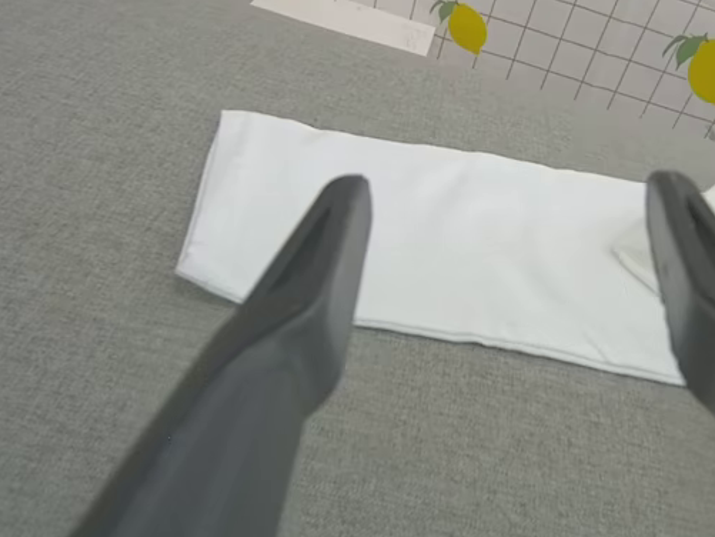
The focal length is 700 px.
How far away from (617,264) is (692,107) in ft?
2.203

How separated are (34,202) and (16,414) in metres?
0.079

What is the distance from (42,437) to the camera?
204mm

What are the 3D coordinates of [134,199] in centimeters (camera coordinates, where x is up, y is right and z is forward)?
(2.6, -7.8, 26.2)

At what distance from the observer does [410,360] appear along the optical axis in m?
0.236

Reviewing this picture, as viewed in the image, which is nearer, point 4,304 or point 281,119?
point 4,304

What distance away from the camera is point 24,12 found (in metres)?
0.339

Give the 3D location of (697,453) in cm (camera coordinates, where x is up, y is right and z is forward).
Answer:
(-6.1, 11.0, 22.9)

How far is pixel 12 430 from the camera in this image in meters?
0.205

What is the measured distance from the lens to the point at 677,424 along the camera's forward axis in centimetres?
23.6

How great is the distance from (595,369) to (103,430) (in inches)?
6.05

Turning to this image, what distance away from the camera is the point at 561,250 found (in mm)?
282

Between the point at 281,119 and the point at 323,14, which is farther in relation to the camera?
the point at 323,14

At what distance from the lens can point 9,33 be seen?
32.3 cm

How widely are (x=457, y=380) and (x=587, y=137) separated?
18.2 centimetres

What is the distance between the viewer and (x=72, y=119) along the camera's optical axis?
0.944 ft

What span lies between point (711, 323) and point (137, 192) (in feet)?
0.731

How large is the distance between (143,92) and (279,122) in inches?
2.27

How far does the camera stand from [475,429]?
22.3 cm

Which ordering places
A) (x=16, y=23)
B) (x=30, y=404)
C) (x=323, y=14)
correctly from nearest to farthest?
(x=30, y=404)
(x=16, y=23)
(x=323, y=14)

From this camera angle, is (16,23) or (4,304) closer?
(4,304)

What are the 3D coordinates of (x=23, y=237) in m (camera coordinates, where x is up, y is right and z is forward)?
(0.011, -0.106, 0.245)

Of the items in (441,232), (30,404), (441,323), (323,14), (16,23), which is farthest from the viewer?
(323,14)
